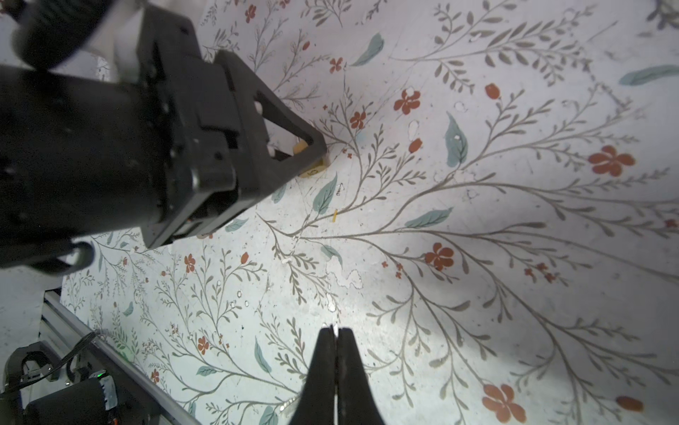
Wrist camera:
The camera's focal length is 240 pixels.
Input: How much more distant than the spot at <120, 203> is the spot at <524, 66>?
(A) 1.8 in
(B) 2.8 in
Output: (A) 1.8 in
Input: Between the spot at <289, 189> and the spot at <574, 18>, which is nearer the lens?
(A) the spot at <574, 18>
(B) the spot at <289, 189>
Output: (A) the spot at <574, 18>
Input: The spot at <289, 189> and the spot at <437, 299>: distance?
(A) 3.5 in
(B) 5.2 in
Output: (B) 5.2 in
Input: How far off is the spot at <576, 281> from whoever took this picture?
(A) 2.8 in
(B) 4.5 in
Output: (B) 4.5 in
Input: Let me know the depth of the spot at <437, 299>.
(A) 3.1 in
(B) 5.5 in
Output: (B) 5.5 in
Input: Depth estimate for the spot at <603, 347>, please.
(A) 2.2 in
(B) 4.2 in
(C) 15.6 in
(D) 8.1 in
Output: (B) 4.2 in
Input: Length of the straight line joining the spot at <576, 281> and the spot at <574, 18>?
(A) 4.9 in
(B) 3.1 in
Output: (A) 4.9 in
